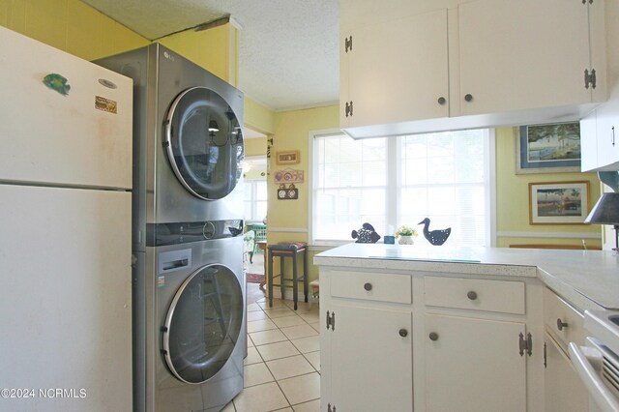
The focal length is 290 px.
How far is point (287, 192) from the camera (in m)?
4.250
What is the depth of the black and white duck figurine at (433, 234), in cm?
269.9
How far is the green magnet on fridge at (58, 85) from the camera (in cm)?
106.1
